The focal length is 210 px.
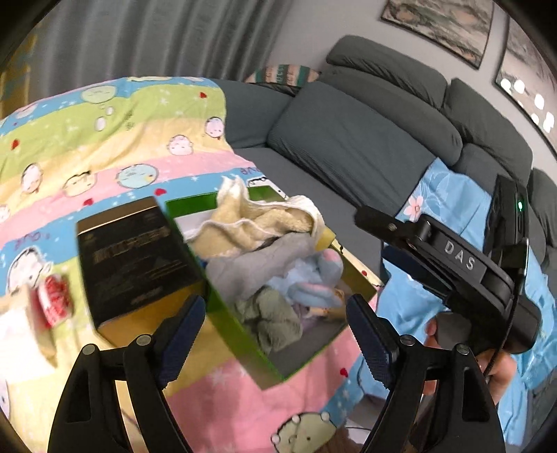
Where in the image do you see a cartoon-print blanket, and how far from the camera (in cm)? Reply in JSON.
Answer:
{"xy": [115, 139], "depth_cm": 37.8}

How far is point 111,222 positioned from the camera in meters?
0.19

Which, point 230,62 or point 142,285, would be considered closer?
point 142,285

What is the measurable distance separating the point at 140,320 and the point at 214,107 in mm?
620

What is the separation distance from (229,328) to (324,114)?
2.467 feet

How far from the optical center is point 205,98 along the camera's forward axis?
0.51 m

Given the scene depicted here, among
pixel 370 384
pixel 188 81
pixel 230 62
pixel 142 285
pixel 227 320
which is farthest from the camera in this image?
pixel 230 62

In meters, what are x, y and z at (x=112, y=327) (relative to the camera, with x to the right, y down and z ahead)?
(-0.143, 0.078, 0.135)

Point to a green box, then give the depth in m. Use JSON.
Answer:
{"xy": [244, 335], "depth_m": 0.182}

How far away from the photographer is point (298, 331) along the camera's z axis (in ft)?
0.69

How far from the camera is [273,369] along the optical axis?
16.4 cm

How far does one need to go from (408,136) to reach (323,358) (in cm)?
77.4

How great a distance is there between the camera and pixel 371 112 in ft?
2.11

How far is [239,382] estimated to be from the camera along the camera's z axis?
0.20m

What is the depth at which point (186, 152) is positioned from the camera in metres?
0.53

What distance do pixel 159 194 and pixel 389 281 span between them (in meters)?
0.51

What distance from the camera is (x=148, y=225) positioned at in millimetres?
211

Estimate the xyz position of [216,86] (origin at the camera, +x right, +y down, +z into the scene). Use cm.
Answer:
(-19.3, -49.3, 55.2)

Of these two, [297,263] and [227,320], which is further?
[297,263]
